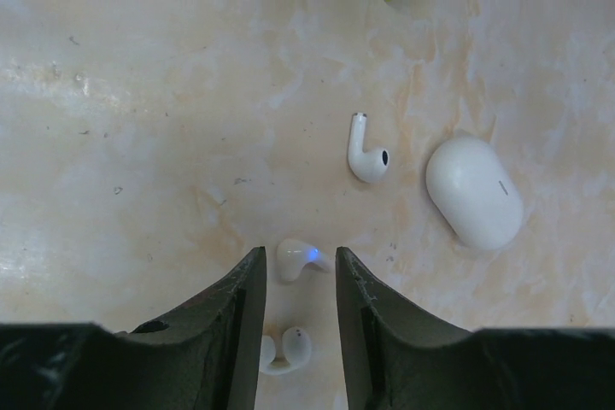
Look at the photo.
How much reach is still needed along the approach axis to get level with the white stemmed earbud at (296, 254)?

Something like 13 millimeters.

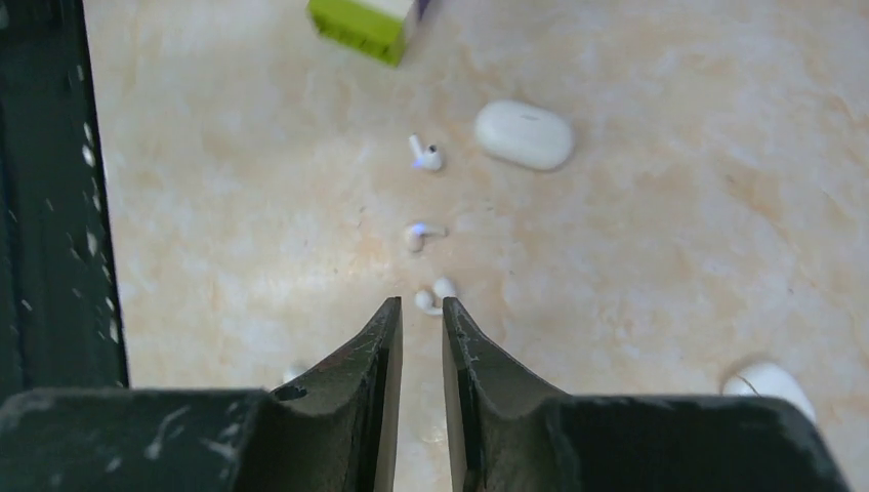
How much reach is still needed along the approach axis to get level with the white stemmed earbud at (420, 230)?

Something like 124 millimeters.

